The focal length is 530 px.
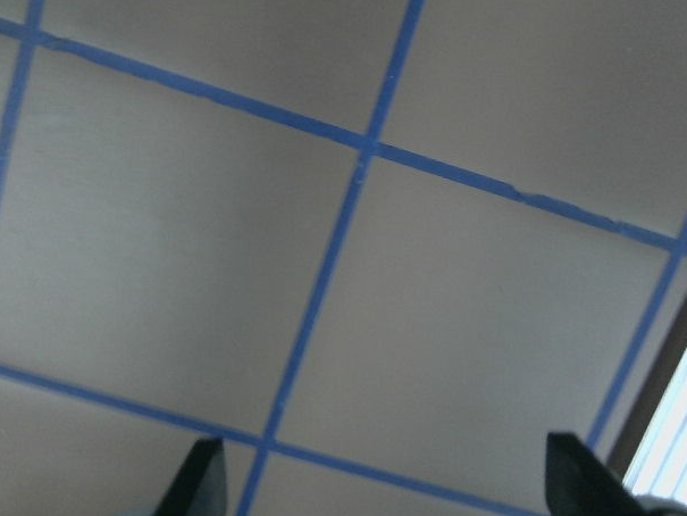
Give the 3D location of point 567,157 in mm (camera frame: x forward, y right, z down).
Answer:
(370, 156, -70)

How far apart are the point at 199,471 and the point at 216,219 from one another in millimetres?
264

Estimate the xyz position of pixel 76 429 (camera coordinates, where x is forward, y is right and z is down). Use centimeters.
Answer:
(40.0, -20.3, 13.0)

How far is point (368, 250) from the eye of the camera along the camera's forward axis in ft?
1.24

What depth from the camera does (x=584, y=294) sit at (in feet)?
1.27

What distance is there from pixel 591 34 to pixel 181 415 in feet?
1.31

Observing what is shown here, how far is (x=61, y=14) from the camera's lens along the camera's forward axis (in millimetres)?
346

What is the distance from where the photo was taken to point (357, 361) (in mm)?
394

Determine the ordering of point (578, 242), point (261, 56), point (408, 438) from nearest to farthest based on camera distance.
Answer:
point (261, 56) < point (578, 242) < point (408, 438)

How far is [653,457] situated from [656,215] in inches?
7.52

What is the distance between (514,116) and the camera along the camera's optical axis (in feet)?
1.19

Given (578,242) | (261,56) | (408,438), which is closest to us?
(261,56)

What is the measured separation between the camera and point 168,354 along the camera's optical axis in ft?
1.28

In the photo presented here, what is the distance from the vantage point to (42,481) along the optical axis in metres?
0.41

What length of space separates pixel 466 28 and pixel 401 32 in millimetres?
43

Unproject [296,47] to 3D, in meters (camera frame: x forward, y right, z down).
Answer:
(0.353, -0.031, -0.141)

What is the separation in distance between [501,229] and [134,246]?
26.1cm

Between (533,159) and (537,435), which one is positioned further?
(537,435)

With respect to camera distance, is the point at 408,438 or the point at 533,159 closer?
the point at 533,159

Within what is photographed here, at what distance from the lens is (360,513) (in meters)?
0.42

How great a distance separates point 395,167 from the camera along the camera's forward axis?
0.37 m

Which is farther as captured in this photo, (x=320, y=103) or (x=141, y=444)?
(x=141, y=444)

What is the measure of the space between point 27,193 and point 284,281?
0.617 feet
